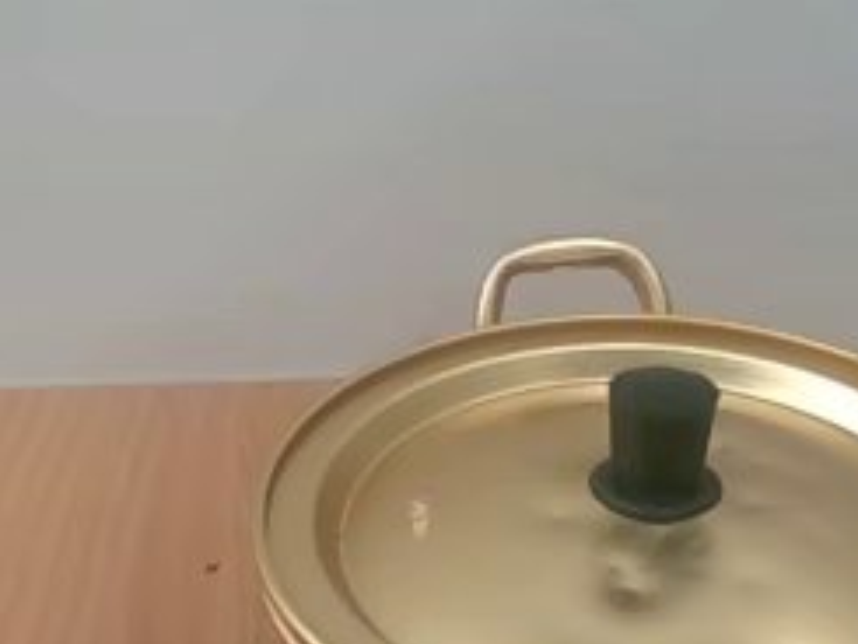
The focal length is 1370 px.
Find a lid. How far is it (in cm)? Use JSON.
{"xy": [600, 540], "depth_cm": 27.5}
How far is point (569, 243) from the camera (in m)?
0.370
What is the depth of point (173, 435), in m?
0.463
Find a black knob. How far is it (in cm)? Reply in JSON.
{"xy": [656, 477], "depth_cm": 28.1}
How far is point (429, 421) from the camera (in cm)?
32.9
